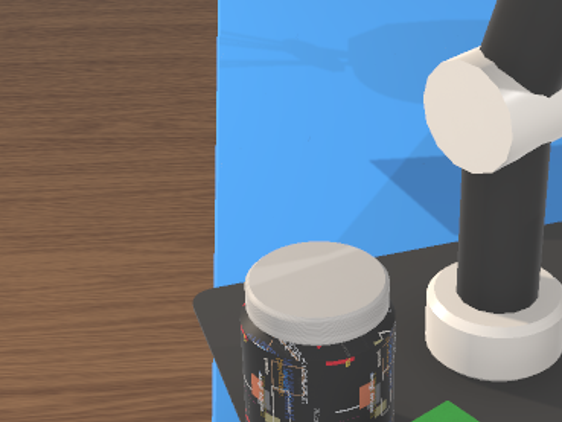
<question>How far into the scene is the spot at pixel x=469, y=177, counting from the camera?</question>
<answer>roughly 0.65 m</answer>
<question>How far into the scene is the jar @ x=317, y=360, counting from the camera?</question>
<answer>roughly 0.59 m</answer>
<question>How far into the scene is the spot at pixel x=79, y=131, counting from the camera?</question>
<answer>roughly 2.27 m</answer>
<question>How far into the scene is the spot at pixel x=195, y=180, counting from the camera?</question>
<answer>roughly 2.11 m</answer>
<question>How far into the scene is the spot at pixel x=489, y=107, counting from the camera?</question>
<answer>roughly 0.61 m</answer>
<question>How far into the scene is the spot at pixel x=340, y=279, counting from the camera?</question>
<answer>roughly 0.61 m</answer>
